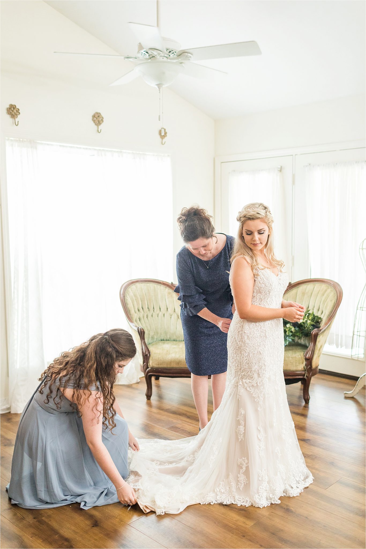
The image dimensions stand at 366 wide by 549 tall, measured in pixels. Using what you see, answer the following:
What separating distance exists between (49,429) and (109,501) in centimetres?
53

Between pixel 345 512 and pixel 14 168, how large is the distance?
11.6 ft

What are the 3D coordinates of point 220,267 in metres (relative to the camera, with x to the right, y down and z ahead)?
(0.25, -0.05, 3.09)

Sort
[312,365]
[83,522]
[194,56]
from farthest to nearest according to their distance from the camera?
[312,365], [194,56], [83,522]

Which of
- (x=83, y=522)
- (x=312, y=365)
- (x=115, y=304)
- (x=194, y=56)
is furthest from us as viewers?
(x=115, y=304)

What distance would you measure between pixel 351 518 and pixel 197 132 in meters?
4.33

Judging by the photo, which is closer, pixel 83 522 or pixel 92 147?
pixel 83 522

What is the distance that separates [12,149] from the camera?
407 cm

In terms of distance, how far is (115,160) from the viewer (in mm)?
4867

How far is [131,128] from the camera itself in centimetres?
496

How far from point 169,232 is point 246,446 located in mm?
3177

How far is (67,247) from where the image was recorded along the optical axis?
454cm

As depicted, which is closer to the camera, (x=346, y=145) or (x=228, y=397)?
(x=228, y=397)

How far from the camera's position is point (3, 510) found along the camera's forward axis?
256 cm

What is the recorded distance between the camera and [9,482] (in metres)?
2.68

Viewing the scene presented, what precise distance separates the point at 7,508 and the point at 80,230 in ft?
8.79

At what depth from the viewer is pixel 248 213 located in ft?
8.26

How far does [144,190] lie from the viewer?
16.8 feet

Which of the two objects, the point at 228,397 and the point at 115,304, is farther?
the point at 115,304

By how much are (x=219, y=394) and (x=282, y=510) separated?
934mm

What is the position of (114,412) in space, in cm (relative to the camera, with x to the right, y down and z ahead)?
(-37, 75, 258)

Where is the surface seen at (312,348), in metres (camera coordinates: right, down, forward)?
(1.10, 0.63, 4.08)

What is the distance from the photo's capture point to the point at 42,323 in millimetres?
4332
